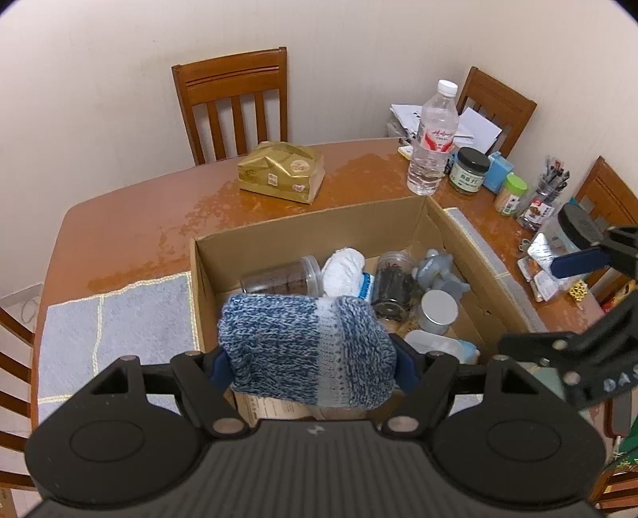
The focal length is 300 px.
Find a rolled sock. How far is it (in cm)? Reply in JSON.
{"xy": [307, 351], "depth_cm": 11.7}
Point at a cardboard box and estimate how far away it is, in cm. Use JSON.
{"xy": [319, 223], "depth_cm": 33.1}
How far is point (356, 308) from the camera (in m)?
0.124
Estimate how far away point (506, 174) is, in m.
0.511
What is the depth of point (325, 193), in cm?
51.8
